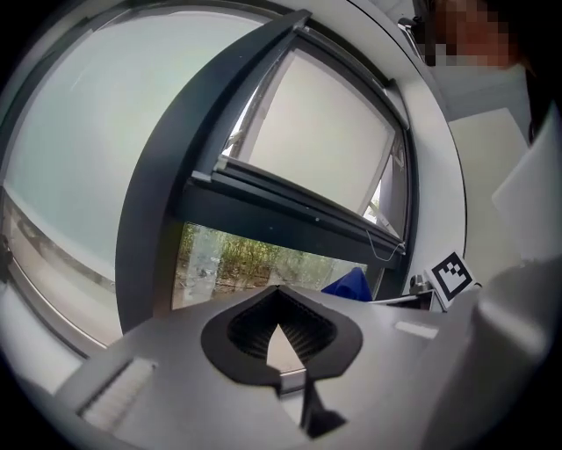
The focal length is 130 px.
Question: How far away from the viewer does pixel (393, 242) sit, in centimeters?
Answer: The range from the camera to pixel (393, 242) is 43.4 cm.

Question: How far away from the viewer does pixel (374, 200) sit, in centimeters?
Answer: The range from the camera to pixel (374, 200) is 72.3 cm.

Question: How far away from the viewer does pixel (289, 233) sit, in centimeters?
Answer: The range from the camera to pixel (289, 233) is 28.0 cm.

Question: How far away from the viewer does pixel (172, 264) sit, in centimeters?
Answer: The range from the camera to pixel (172, 264) is 23.2 cm.

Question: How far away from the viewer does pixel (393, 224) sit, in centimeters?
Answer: The range from the camera to pixel (393, 224) is 56.6 cm.

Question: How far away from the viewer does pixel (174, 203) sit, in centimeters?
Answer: The range from the camera to pixel (174, 203) is 18.0 cm.

